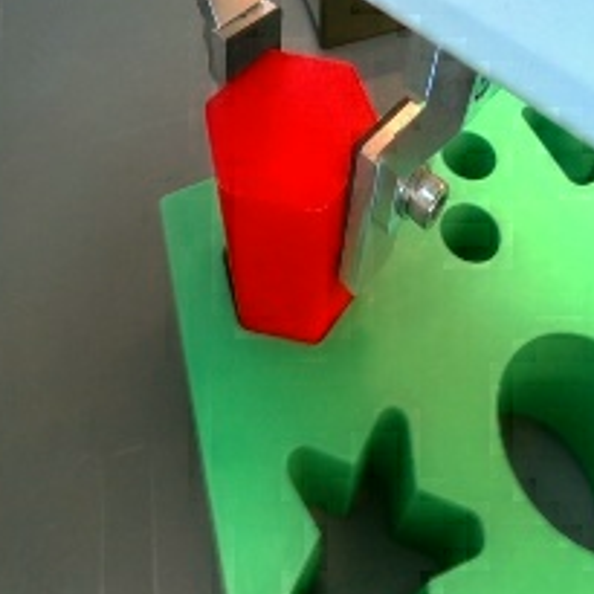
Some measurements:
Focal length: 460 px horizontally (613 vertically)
> Which has the larger depth value, the red hexagon peg or the spot at pixel column 123, row 349?
the spot at pixel column 123, row 349
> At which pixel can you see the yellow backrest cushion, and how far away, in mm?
not in view
> Could you tell me how far apart the spot at pixel column 488, row 131 and the spot at pixel column 386, row 534 really are (mm)?
128 millimetres
> Do you see a green block anywhere? (Y/N)
Y
> Point to the star.
column 375, row 525
> Please compute the straight-line distance between the spot at pixel column 366, row 311 and the spot at pixel column 224, row 137. Answer in mm.
66 millimetres
